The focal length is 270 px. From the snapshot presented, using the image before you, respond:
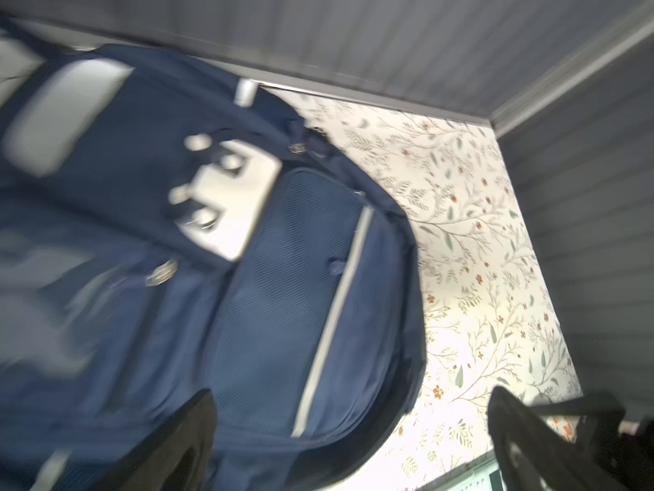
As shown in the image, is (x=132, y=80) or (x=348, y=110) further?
(x=348, y=110)

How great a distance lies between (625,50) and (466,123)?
285 mm

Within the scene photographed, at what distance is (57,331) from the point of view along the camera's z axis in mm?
214

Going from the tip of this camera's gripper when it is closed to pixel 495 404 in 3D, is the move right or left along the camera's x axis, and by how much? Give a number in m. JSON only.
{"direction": "right", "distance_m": 0.047}

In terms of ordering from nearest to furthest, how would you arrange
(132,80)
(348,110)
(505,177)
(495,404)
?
(495,404) < (132,80) < (348,110) < (505,177)

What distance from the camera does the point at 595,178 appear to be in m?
0.515

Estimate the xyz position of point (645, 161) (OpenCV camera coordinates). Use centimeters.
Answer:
(58.0, -14.4, 45.0)

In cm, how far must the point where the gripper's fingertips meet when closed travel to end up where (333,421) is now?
20.8

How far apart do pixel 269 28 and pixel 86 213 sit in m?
0.313

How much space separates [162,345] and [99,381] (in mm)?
42

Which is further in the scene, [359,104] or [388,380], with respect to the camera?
[359,104]

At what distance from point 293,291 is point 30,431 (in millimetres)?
197

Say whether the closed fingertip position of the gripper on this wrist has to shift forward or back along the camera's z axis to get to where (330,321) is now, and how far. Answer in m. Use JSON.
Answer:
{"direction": "forward", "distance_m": 0.192}

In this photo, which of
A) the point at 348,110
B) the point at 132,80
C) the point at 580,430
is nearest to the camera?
the point at 580,430

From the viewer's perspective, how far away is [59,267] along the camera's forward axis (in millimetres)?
221

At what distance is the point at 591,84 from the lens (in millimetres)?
511

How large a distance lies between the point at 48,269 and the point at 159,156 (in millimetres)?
116

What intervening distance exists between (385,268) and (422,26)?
357 mm

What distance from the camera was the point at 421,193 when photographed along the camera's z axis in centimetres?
48.2

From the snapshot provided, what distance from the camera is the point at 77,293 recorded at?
222 mm

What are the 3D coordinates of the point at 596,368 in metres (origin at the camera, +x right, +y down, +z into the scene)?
(0.576, 0.245, 0.537)

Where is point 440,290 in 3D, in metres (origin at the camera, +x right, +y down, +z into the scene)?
(0.190, 0.070, 0.441)

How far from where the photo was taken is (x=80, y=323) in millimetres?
220

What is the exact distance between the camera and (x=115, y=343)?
0.738 ft

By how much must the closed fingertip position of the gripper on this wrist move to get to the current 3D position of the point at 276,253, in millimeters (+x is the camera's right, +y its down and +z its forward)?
(-56, -43, 185)

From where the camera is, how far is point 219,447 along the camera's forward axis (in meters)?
0.246

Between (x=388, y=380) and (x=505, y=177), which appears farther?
(x=505, y=177)
